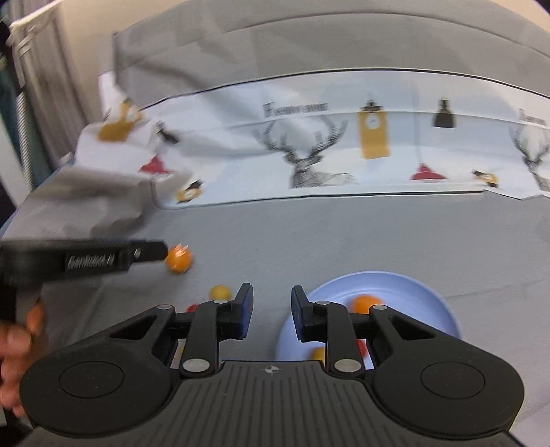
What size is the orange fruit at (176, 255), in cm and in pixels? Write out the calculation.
Physical size ≈ 4.1 cm
Edges: (172, 246), (185, 272)
Size in the image = √((185 − 172)² + (272 − 246)²) = 29 px
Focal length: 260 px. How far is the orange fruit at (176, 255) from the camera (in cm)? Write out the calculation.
Distance from the camera = focal length × physical size ÷ size in the image = 260 × 4.1 ÷ 29 = 36.8 cm
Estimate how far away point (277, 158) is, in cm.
54.1
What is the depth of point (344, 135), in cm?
50.2
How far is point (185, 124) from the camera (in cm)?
50.0
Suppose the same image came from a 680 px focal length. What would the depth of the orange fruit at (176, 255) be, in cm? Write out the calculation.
Distance from the camera = focal length × physical size ÷ size in the image = 680 × 4.1 ÷ 29 = 96.1 cm
